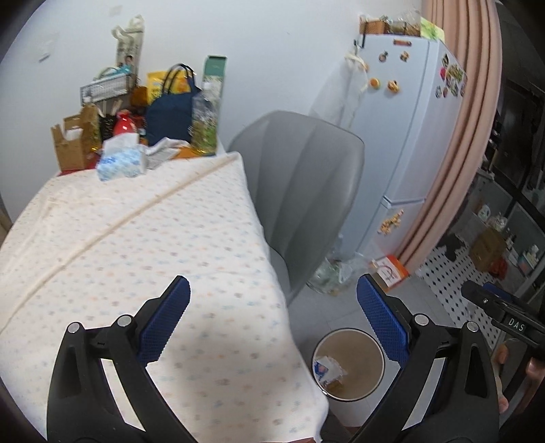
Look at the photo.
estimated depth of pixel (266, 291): 27.9 centimeters
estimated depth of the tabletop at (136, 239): 30.5 centimeters
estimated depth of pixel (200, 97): 52.1 centimeters
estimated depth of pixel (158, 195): 39.6 centimeters
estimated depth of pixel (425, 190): 99.3 centimeters
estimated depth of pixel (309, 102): 102.8 centimeters
